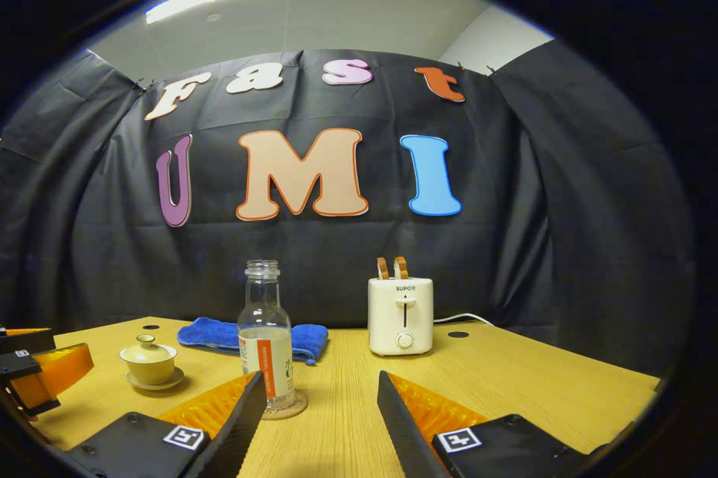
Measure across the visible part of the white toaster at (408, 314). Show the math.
Physical span ≈ 13.3 cm
Opposite edges: (367, 314), (433, 314)
Span in the image = 433 - 367 = 66 px
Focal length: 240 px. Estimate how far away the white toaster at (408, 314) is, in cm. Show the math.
Distance = focal length · physical span / span in the image = 240 · 13.3 / 66 = 48.4 cm
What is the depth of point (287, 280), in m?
0.660
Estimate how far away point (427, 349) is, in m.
0.445
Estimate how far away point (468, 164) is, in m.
0.642
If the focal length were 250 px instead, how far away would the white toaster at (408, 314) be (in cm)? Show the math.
Distance = focal length · physical span / span in the image = 250 · 13.3 / 66 = 50.4 cm
